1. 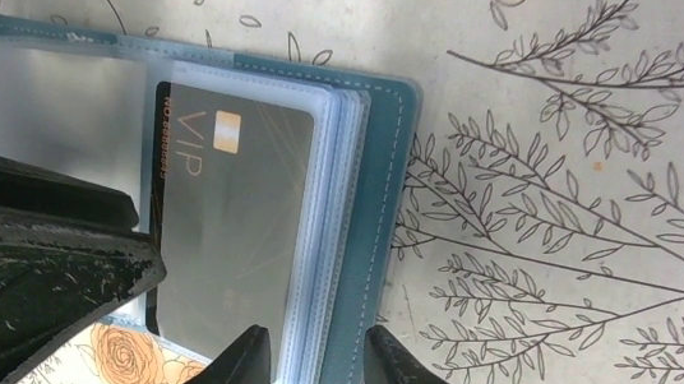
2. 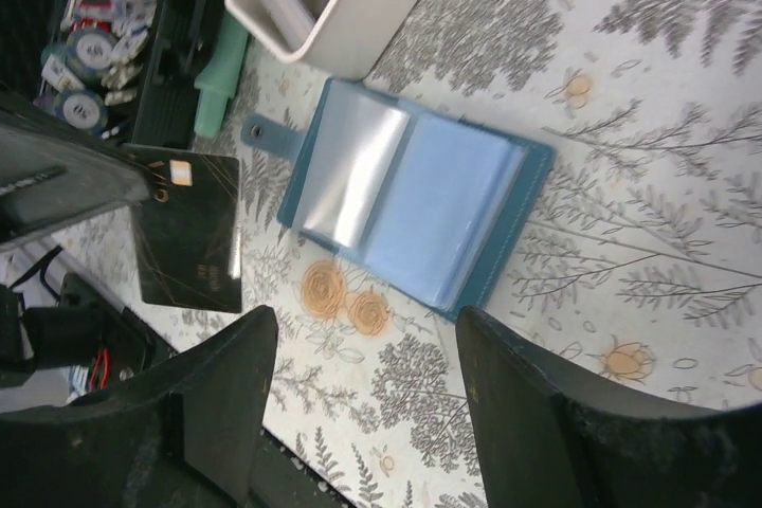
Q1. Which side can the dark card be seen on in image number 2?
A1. Left

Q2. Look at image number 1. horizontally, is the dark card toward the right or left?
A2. Left

